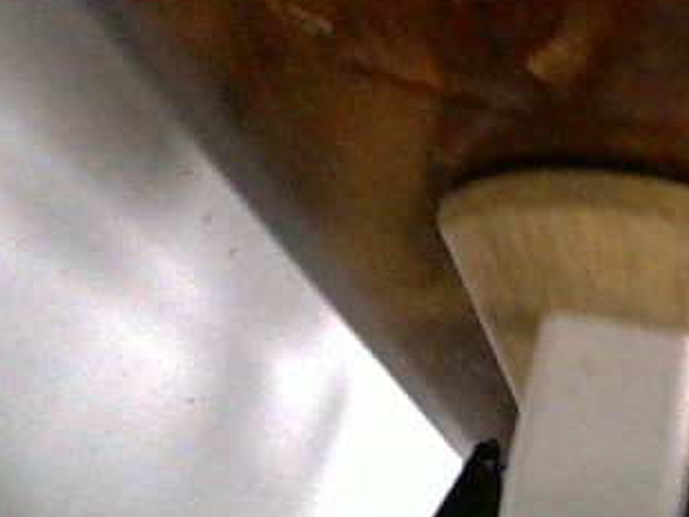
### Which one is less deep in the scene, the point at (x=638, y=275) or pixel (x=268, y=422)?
point at (x=638, y=275)

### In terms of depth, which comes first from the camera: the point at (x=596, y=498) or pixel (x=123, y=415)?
point at (x=596, y=498)

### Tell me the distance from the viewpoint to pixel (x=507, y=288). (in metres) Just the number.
0.074

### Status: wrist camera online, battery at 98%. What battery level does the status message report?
The battery is at 98%.

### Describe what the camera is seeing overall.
This is a blurry close-up with a shiny, pale grey surface on the left and a mottled brown area across the top, split by a diagonal edge. On the right is a tan, tapered piece with a whitish block-like part in front of it, and a small dark shape sits near the bottom.

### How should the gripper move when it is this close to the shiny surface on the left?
It should move slowly and gently so that it doesn't scrape or bump the surface.

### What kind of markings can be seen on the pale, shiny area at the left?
It has a few small dark specks, along with soft, blurry bright and grey patches.

